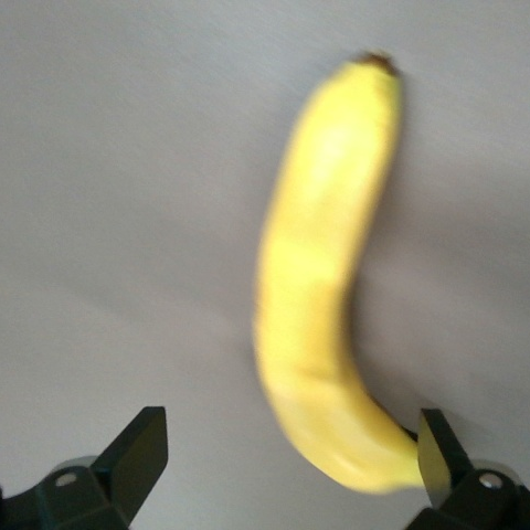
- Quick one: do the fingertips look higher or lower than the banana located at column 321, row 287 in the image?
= lower
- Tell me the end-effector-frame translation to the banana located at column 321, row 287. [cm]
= 1.1 to the right; 5.5 up; 0.7 forward
